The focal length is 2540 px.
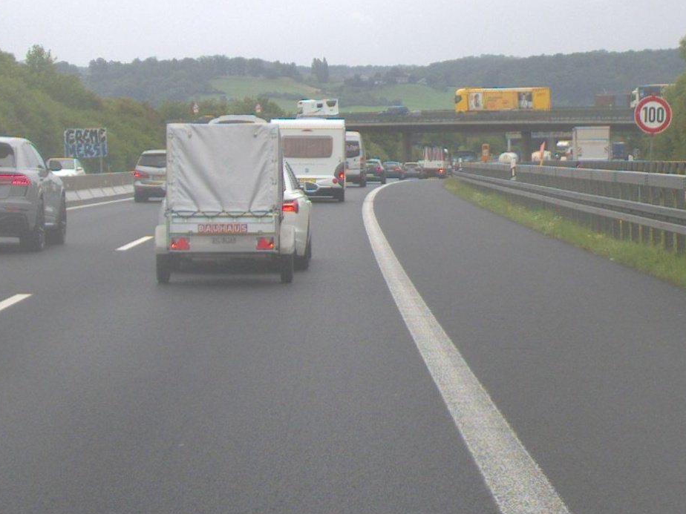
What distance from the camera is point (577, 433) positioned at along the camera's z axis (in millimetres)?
13762

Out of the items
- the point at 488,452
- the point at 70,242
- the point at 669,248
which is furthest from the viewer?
the point at 70,242

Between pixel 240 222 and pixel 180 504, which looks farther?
pixel 240 222

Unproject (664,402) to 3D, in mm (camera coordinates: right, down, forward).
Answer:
(1960, 882, 15607)

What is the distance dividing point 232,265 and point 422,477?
15636 millimetres

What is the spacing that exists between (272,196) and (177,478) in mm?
15838

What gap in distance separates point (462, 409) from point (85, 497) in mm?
4051

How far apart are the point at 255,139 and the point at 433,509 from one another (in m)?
17.0

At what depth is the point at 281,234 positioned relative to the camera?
27.5 m

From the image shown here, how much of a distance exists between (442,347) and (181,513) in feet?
29.3

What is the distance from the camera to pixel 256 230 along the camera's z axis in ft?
90.3

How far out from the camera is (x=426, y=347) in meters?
19.7

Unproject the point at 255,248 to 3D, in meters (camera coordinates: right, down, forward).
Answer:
(-0.94, -0.10, 27.61)

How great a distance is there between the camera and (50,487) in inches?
446

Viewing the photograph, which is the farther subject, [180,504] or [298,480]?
[298,480]

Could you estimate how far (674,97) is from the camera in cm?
5046

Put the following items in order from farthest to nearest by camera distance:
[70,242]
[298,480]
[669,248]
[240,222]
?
[70,242]
[669,248]
[240,222]
[298,480]

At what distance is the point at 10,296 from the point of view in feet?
83.9

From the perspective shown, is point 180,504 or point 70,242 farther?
point 70,242

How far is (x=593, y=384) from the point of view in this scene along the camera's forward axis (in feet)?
53.9

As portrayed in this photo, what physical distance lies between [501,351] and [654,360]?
1.33 meters

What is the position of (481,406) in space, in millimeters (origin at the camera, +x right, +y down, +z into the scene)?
(822, 878, 15135)

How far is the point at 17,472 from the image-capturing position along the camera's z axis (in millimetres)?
12030
